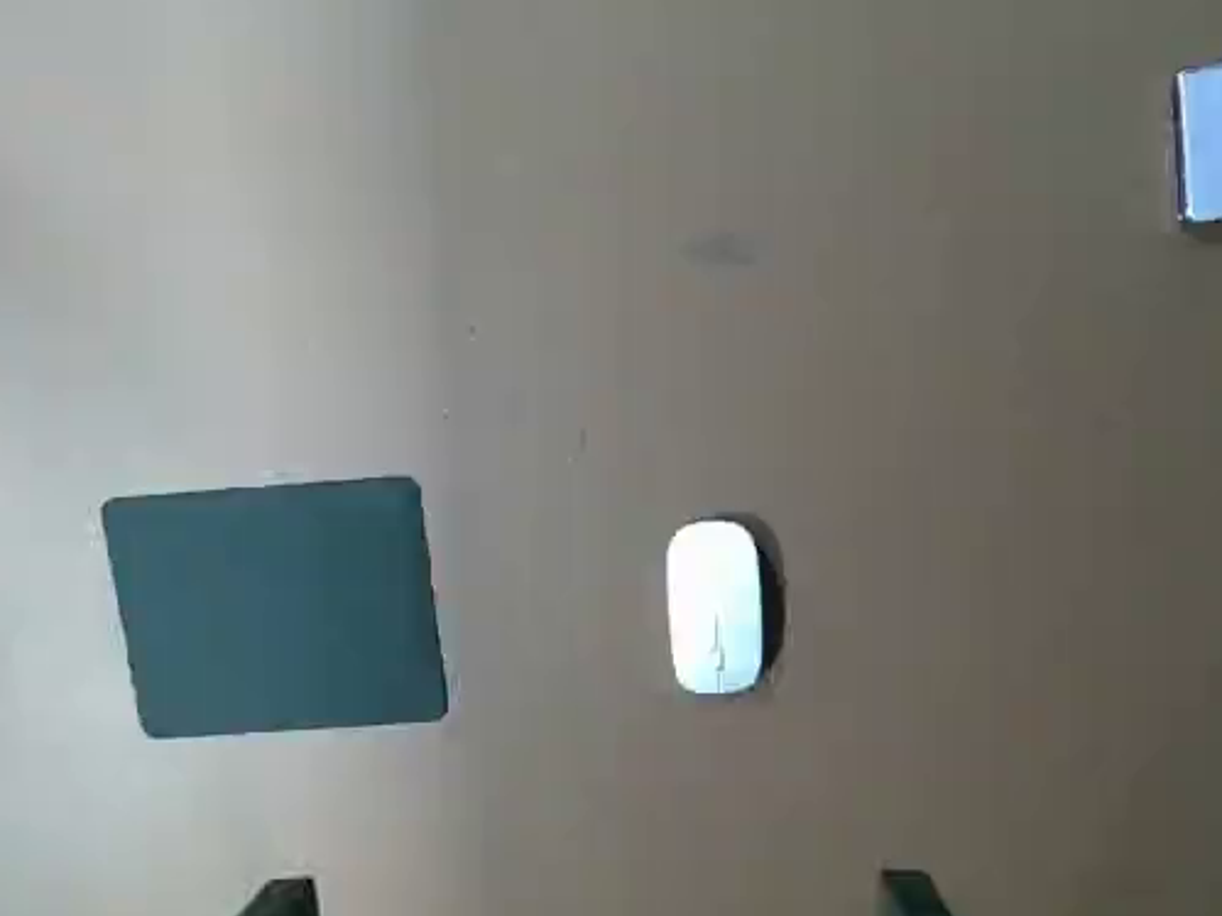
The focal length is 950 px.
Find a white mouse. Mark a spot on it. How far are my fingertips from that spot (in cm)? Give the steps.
Where the fingertips would meet: at (607, 882), depth: about 15.6 cm
White mouse: at (713, 557), depth: about 59.2 cm
Forward = object depth - fingertip depth = 59.2 - 15.6 = 43.6 cm
Right of the fingertips: about 4.2 cm
Down from the fingertips: about -5.0 cm
Straight-line distance = sqrt(forward^2 + right^2 + down^2) = sqrt(43.6^2 + 4.2^2 + (-5.0)^2) = 44.1 cm
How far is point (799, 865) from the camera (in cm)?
64.6
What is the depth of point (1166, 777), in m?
0.629
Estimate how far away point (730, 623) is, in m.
0.596
